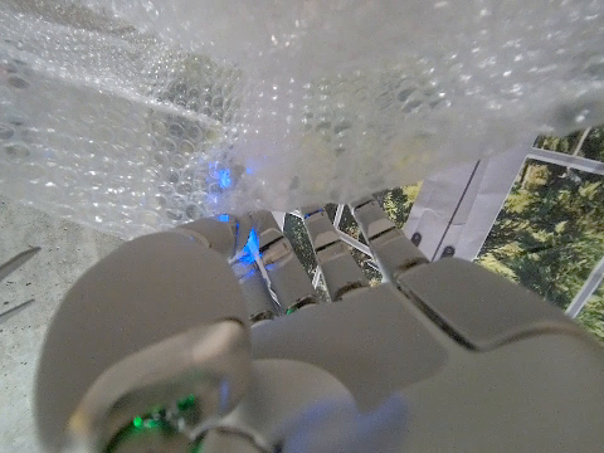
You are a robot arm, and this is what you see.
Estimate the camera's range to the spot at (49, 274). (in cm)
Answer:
67.2 cm.
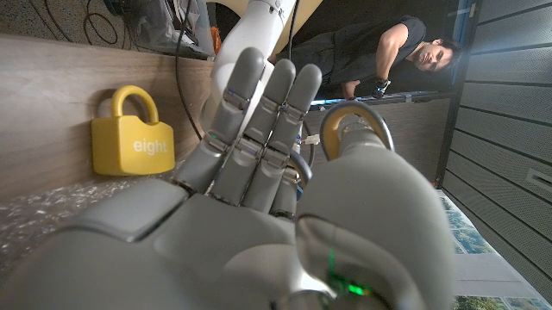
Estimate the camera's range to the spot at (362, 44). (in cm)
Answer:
126.2 cm.
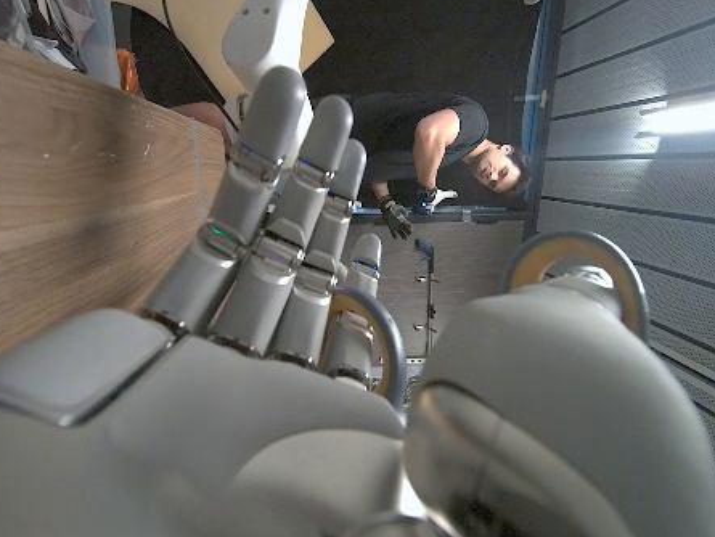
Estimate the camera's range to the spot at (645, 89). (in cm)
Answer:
148.8 cm.
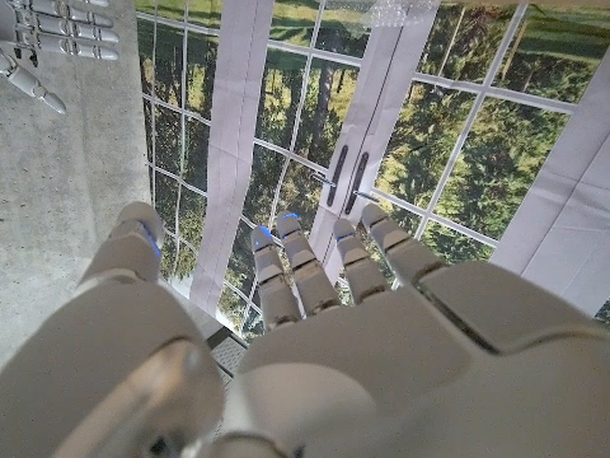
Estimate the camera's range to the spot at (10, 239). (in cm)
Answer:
76.1 cm.
